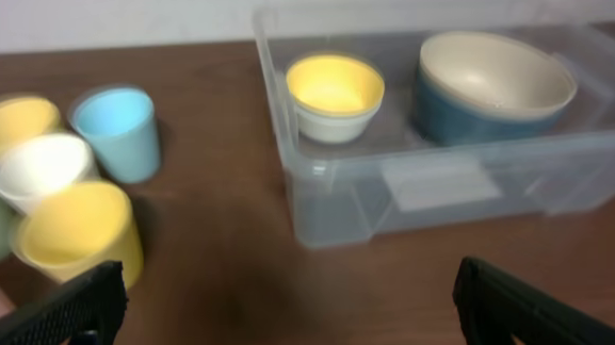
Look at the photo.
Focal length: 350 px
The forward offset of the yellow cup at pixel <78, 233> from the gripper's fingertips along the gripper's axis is 18 centimeters.
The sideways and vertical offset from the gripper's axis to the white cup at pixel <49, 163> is 22 centimeters left and 8 centimeters down.
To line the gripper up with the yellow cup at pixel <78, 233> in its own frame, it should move 18 centimeters left and 13 centimeters down.
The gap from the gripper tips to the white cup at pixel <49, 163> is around 32 centimeters.
